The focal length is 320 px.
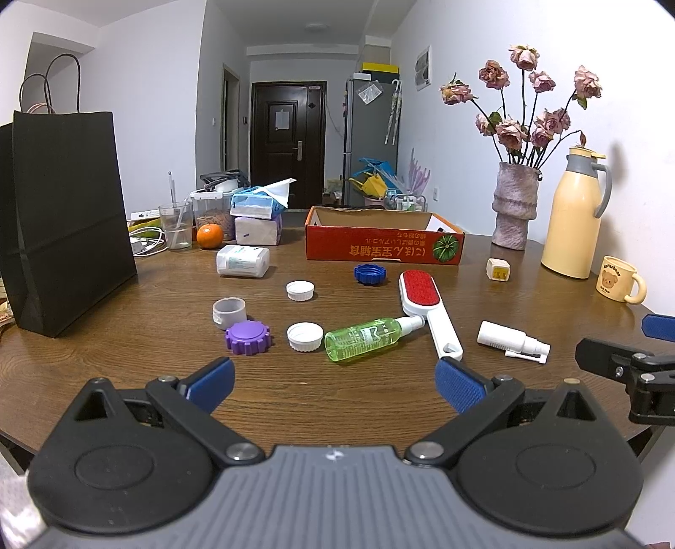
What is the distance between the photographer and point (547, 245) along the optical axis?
25.86 inches

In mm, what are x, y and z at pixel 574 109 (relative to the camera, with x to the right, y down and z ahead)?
(785, -568, 696)

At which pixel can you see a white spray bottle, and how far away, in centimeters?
(512, 341), 33.7 centimeters

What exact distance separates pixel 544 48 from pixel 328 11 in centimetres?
309.9

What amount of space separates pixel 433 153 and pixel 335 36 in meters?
2.94

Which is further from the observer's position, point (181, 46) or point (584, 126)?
point (181, 46)

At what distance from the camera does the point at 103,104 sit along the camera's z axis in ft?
7.19

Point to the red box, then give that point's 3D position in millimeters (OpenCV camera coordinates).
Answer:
(383,239), at (94, -84, 617)

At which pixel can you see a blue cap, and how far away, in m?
[370,274], 0.517 m

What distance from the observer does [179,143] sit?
2.49 m

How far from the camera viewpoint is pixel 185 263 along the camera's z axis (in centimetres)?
60.0

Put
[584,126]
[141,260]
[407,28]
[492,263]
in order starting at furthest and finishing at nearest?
[407,28] > [584,126] > [141,260] > [492,263]

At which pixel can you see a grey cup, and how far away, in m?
[228, 312], 0.405 m

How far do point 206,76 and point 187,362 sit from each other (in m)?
3.27

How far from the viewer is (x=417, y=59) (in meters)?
2.24

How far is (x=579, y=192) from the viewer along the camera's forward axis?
0.55m

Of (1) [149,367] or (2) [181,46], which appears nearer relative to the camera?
(1) [149,367]

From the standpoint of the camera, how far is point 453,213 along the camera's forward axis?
1818 millimetres

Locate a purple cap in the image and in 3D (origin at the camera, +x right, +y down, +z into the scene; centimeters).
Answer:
[247,336], at (-10.0, 6.2, 34.2)

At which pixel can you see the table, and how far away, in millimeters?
(295, 397), 283 millimeters

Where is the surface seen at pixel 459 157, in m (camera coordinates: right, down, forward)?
(0.741, -0.746, 1.695)

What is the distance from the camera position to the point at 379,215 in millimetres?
824

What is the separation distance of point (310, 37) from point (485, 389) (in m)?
4.92
